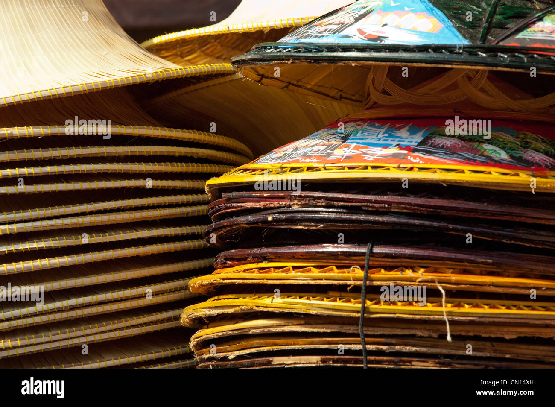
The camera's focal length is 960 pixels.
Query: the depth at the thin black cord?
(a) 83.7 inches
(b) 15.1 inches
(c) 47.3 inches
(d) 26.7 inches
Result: d
